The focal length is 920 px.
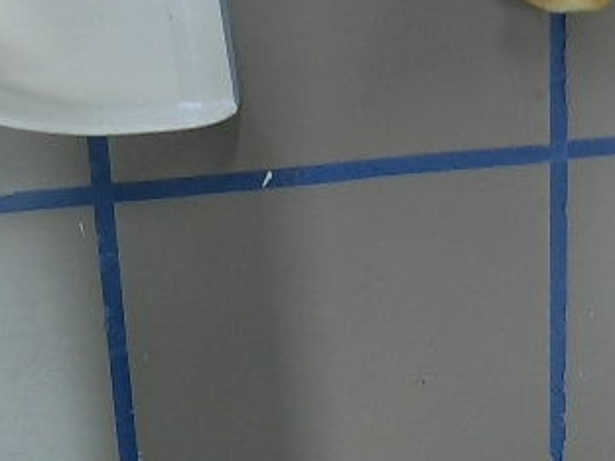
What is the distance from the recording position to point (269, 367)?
0.476 meters

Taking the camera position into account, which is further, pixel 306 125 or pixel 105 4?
pixel 306 125

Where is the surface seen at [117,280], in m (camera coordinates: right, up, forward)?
(-0.094, -0.025, 0.451)

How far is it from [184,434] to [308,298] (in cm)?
9.6

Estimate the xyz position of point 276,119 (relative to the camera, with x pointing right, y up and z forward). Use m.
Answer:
(-0.015, 0.055, 0.458)

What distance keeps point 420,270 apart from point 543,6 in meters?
0.142

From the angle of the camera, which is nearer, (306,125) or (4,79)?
(4,79)

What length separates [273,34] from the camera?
0.451 metres

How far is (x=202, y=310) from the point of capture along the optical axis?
46.3cm

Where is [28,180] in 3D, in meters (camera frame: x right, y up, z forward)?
(-0.133, 0.024, 0.434)

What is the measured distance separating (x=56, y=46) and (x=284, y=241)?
0.477 ft

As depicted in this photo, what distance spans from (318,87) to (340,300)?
109mm

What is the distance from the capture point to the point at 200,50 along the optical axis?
1.443 ft

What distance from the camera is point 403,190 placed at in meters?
0.479

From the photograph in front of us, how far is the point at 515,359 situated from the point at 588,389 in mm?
48

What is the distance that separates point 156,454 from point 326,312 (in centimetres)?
11.5

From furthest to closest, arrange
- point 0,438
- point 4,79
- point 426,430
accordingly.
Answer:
1. point 426,430
2. point 0,438
3. point 4,79

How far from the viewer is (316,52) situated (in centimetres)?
45.8

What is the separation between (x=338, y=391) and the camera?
48.7 cm

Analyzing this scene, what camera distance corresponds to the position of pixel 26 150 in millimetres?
432

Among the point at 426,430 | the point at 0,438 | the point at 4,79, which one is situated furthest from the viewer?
the point at 426,430

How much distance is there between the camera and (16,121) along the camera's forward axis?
38.0cm

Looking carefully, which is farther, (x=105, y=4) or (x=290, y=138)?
(x=290, y=138)
